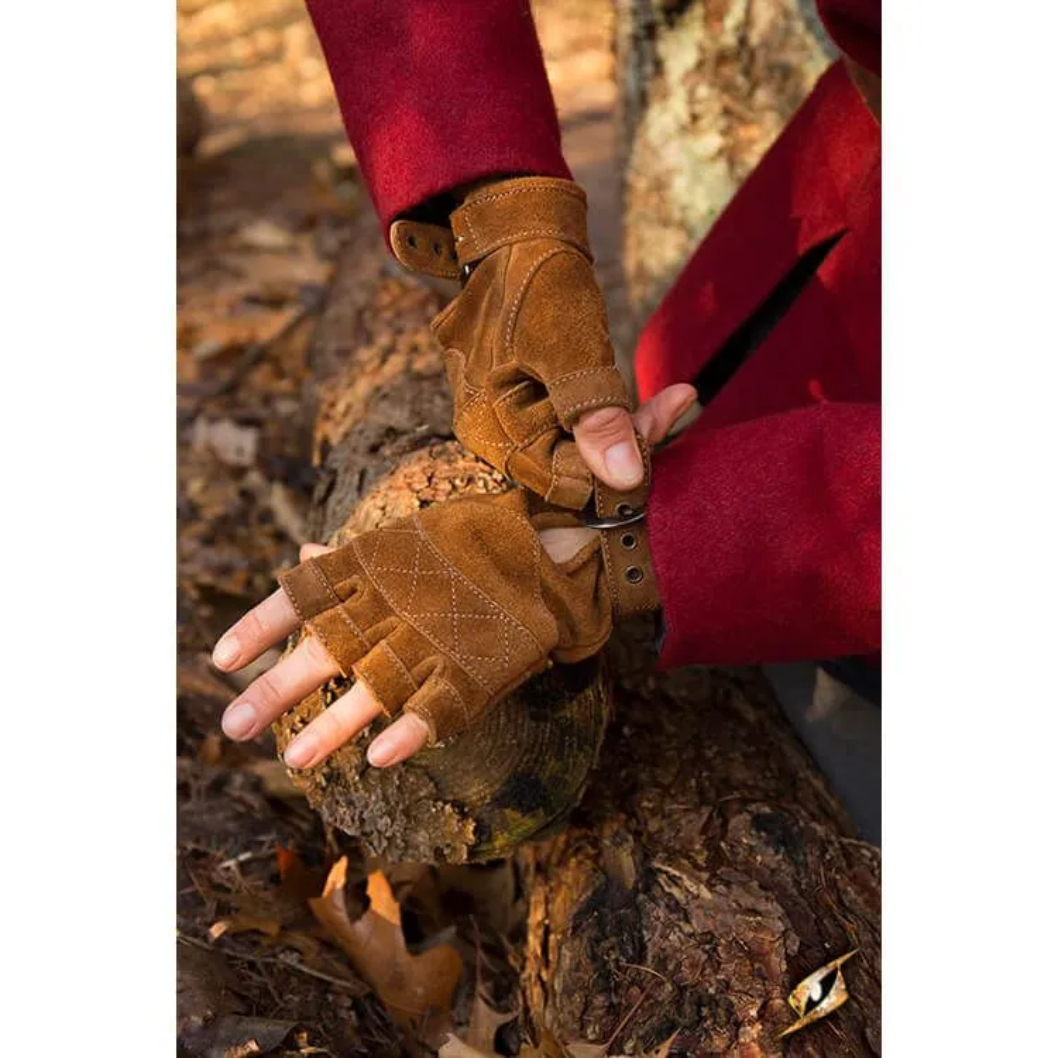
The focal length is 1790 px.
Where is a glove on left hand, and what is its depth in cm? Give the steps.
Pixel: (469, 601)
Opposite edges: (311, 629), (652, 570)
Apparent span = √((652 − 311)² + (629 − 570)²) = 346 px
Physical span ≈ 15.5 cm
Depth = focal length × physical span / apparent span = 1790 × 15.5 / 346 = 80.2 cm
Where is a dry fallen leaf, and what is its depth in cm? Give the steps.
Pixel: (391, 955)
Opposite edges: (327, 876), (449, 1026)
Apparent span = √((449 − 327)² + (1026 − 876)²) = 193 px
Physical span ≈ 10.0 cm
Depth = focal length × physical span / apparent span = 1790 × 10.0 / 193 = 92.7 cm
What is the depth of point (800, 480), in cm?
83.7
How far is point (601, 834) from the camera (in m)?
0.92
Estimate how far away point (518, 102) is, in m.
0.88
